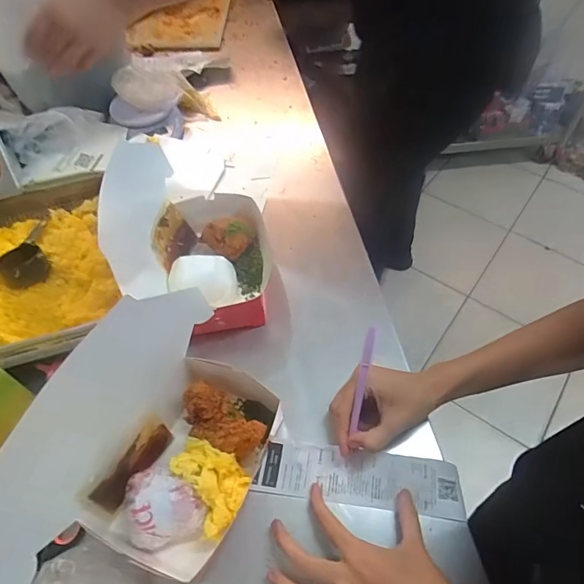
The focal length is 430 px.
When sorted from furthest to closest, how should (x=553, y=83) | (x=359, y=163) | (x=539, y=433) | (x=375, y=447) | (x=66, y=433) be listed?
(x=553, y=83), (x=359, y=163), (x=539, y=433), (x=375, y=447), (x=66, y=433)

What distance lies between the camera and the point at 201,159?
77.2 cm

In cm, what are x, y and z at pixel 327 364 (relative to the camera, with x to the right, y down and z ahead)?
(4.4, 8.9, 52.0)

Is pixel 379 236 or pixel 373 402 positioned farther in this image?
pixel 379 236

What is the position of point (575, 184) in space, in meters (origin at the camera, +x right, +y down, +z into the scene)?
(1.234, -0.466, 1.814)

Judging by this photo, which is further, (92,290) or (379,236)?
(379,236)

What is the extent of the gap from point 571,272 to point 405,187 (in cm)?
68.5

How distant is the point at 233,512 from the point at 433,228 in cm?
151.1

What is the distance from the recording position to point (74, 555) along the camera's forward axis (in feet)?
1.269

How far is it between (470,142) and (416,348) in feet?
2.951

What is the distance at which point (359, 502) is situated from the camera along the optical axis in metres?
0.431

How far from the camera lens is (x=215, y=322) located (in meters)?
0.533

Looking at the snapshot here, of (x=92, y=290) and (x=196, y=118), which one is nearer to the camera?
(x=92, y=290)

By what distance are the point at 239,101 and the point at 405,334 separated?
0.942 m

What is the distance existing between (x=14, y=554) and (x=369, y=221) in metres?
1.388

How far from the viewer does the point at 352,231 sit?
24.52 inches

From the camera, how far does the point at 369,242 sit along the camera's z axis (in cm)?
157.6

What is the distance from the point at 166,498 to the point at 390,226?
1333 mm

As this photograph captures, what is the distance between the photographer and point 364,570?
14.00 inches

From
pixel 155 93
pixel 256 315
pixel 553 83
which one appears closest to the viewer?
pixel 256 315

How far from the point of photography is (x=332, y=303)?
1.836 feet

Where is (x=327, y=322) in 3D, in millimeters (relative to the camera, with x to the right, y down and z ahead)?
(47, 40, 547)

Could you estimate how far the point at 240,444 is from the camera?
1.379 feet
